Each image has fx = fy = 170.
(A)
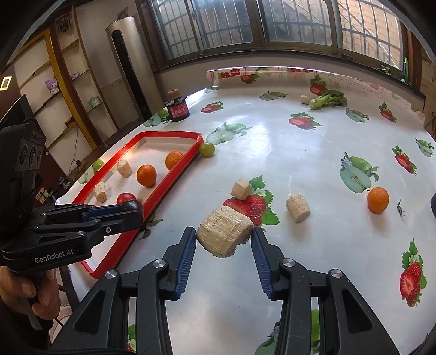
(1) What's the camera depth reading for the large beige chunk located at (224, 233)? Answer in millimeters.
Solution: The large beige chunk located at (224, 233) sits about 105 millimeters away.
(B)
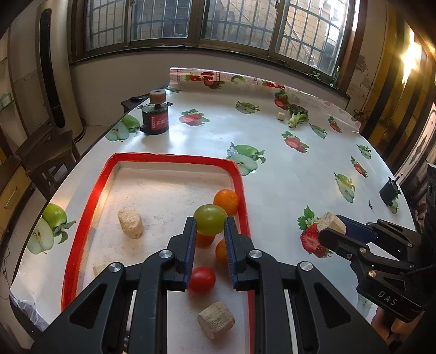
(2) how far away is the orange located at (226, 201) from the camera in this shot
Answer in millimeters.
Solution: About 210 millimeters.
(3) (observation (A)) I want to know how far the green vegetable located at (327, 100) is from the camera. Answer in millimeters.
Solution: That's 351 millimeters.
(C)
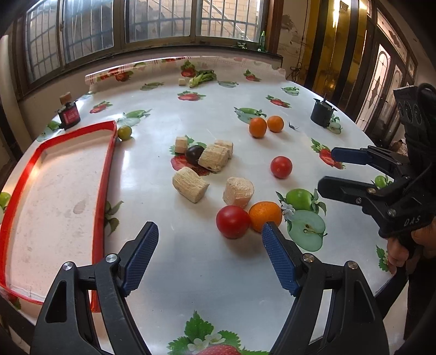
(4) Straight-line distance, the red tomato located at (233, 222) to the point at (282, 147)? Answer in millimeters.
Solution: Roughly 194 millimeters.
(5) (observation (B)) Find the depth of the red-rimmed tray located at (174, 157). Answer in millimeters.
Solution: I'd say 255 millimeters.
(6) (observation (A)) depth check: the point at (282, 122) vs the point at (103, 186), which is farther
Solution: The point at (282, 122) is deeper.
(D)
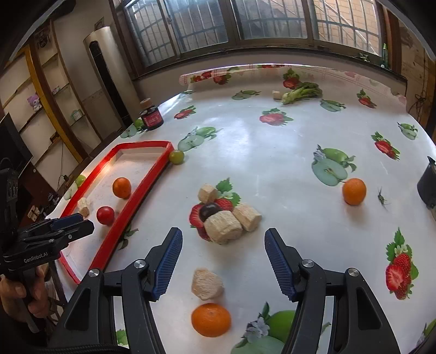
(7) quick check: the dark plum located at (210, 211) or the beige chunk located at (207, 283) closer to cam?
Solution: The beige chunk sits closer.
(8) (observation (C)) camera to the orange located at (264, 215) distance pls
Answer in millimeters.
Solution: 155 millimeters from the camera.
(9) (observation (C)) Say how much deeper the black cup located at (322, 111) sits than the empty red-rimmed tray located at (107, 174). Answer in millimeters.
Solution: The black cup located at (322, 111) is farther by 155 millimeters.
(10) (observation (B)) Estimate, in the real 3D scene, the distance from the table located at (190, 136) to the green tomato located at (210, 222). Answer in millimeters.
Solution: Roughly 257 millimeters in a straight line.
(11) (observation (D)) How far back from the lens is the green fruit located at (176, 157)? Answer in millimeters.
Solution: Roughly 287 millimeters.
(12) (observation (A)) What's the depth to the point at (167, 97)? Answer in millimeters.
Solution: The camera is 1907 millimeters from the point at (167, 97).
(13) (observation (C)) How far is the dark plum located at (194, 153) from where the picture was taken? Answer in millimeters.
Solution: 219 millimeters, roughly.
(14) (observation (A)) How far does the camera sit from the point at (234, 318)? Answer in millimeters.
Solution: I'd estimate 126 millimeters.
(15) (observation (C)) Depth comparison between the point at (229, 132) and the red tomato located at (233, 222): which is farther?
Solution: The point at (229, 132), I'd say.
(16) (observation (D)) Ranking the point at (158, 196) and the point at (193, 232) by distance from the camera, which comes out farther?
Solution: The point at (158, 196) is the farther one.
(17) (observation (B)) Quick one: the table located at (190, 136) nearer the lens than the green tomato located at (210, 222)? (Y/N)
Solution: N
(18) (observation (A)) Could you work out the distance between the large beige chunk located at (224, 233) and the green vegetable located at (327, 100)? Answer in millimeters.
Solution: I'd say 469 millimeters.
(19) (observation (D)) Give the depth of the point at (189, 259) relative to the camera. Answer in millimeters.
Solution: That's 178 millimeters.
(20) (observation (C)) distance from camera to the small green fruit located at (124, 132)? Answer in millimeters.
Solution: The camera is 260 millimeters from the small green fruit located at (124, 132).
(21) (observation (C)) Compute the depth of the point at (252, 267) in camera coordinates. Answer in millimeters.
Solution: Approximately 143 millimeters.
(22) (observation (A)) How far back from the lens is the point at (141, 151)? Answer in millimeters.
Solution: It's roughly 367 millimeters from the lens.
